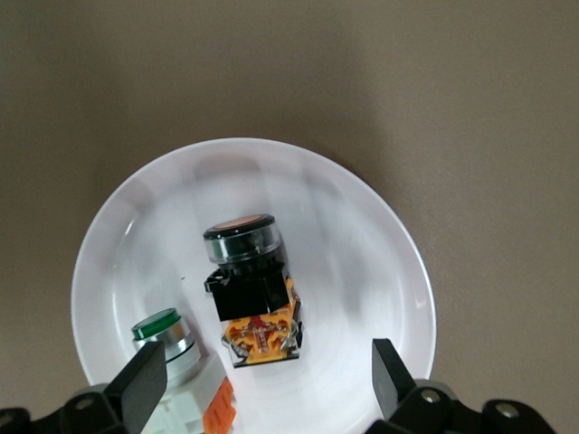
1. Distance from pixel (351, 283) to pixel (489, 122) (cm)?
10.1 cm
2. At what distance from the camera does pixel (484, 287) appear (cm)?
17.2 cm
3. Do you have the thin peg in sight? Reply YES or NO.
NO
4. Point to a switch, then give the depth in cm.
(251, 291), 16.0 cm
